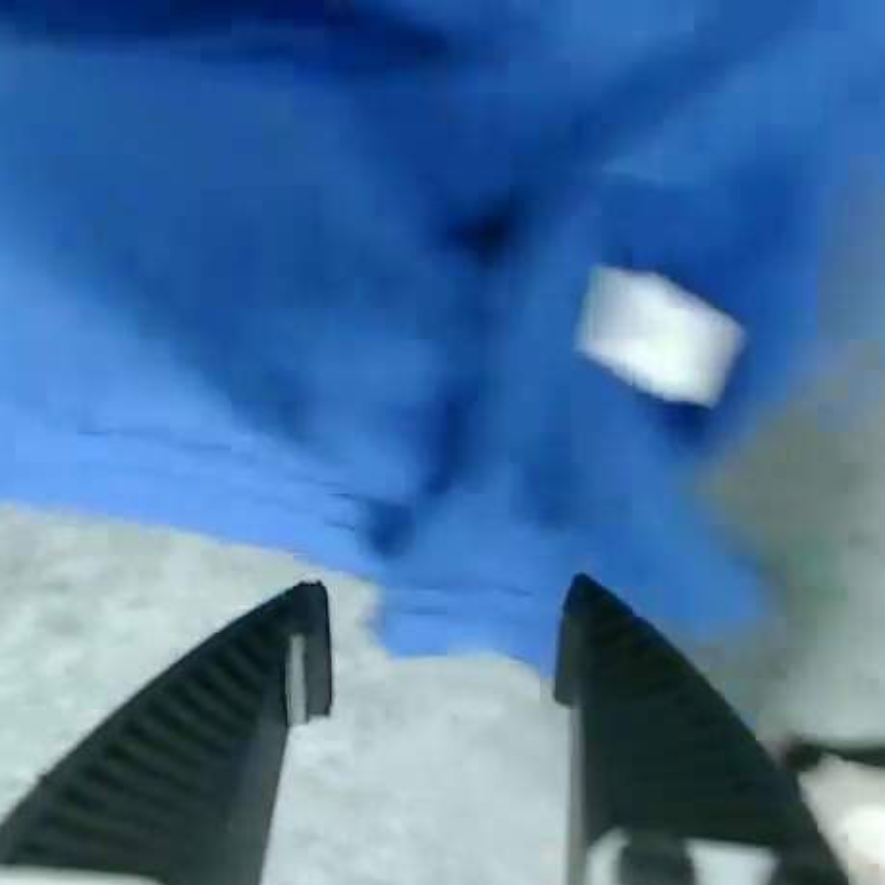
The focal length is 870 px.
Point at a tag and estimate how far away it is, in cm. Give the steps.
Location: (656, 334)
Endpoints: (635, 385), (678, 286)
Size in pixels = √((678 - 635)² + (385 - 286)²) = 108 px
Physical size ≈ 1.9 cm
Distance from the camera = focal length · physical size / size in pixels = 870 · 1.9 / 108 = 15.3 cm
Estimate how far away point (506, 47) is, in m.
0.143
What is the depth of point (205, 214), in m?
0.150
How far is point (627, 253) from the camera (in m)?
0.157
